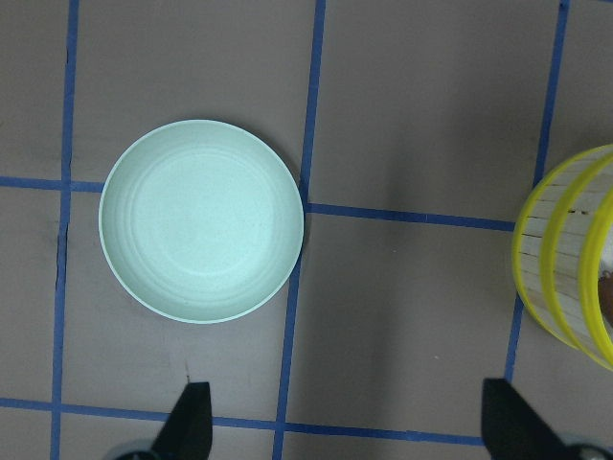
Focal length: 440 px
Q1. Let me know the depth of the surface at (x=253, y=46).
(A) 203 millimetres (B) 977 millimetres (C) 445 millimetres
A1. (C)

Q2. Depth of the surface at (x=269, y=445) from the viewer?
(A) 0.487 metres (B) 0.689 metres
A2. (A)

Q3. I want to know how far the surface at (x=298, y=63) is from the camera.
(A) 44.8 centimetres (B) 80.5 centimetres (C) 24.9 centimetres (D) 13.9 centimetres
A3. (A)

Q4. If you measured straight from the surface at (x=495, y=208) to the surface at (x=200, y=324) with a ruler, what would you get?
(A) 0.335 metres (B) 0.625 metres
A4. (A)

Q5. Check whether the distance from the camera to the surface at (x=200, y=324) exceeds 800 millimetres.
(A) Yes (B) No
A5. (B)

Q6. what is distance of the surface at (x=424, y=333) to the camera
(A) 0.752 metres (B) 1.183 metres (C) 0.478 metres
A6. (C)

